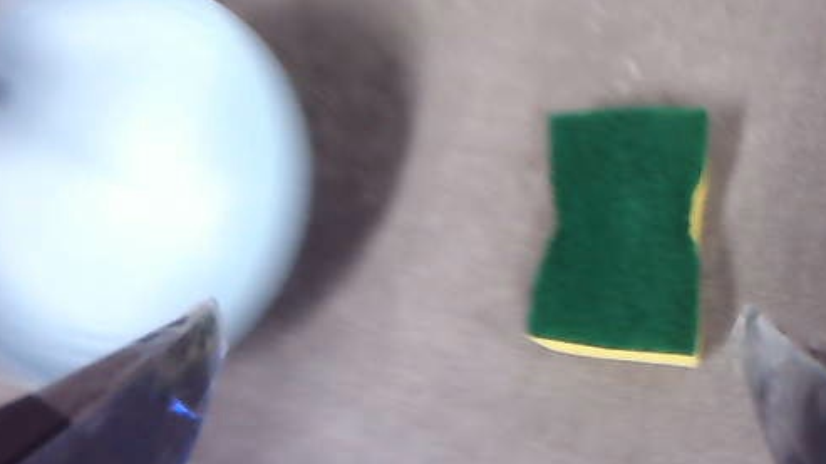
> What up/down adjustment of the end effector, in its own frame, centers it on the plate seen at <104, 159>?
Down by 2.4 in.
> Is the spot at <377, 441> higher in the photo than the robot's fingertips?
No.
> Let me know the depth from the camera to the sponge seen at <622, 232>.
Roughly 11.7 in.
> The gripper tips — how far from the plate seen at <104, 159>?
Roughly 13.2 in.
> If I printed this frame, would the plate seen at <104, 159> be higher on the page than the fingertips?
Yes.
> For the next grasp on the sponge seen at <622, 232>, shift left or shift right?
Right.
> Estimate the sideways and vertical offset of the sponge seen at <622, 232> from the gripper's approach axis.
Right by 2.2 in, then down by 2.1 in.
